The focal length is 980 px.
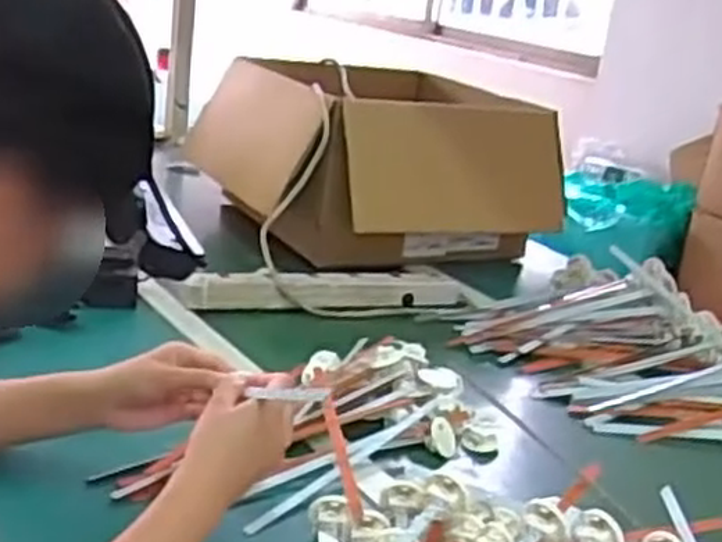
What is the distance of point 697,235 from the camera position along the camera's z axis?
2319 millimetres

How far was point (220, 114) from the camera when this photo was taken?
1.473 metres

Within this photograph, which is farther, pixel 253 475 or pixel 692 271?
pixel 692 271

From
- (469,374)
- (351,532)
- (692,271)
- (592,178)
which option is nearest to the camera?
(351,532)

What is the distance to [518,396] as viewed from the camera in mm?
1123

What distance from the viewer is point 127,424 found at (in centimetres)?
82.4

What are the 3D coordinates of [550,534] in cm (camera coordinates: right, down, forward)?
(13.5, 18.8, 70.2)

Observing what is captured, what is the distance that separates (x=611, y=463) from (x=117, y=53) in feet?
2.155

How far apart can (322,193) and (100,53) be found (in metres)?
0.780

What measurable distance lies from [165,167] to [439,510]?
1.374m

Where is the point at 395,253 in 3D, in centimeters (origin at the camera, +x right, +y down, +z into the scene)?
(4.9, -2.5, 141.7)

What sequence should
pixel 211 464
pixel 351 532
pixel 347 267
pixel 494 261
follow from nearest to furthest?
pixel 211 464 < pixel 351 532 < pixel 347 267 < pixel 494 261

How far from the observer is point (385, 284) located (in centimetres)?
129.9

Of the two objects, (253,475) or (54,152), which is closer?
(54,152)

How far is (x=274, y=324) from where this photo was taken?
1214 millimetres

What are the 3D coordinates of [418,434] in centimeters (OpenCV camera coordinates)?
(5.6, 15.7, 94.5)

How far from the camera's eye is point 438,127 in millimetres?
1381

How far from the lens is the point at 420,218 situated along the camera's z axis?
1.421m

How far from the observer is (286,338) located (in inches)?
47.71

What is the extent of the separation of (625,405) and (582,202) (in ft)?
4.956

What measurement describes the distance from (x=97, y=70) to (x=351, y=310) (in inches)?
27.91

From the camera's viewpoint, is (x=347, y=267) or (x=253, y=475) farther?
(x=347, y=267)

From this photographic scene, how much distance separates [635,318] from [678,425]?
0.733 feet
